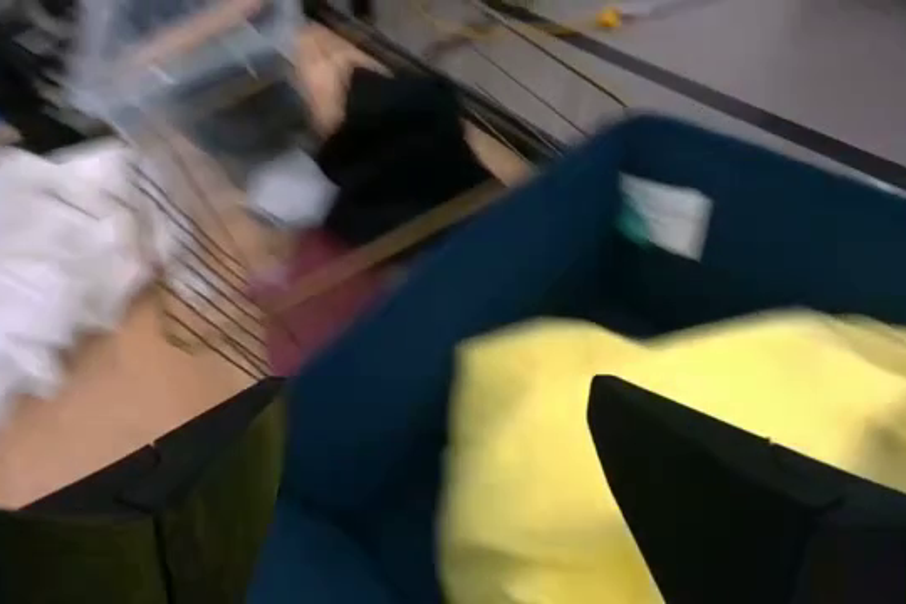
(1) The yellow cloth at x=520, y=529 vs. the white tag — which is nearer the gripper?
Solution: The yellow cloth.
(2) how much sideways and how much vertical for the gripper to target the black cloth at x=398, y=158
[centimetres] No need to be exact.
Solution: 0 cm to the left, 2 cm up.
(3) How far forward along the gripper's pointing direction does the black cloth at x=398, y=158 sit relative to the gripper's fingertips, in centimetres? No need to be exact.
Solution: 24 cm.
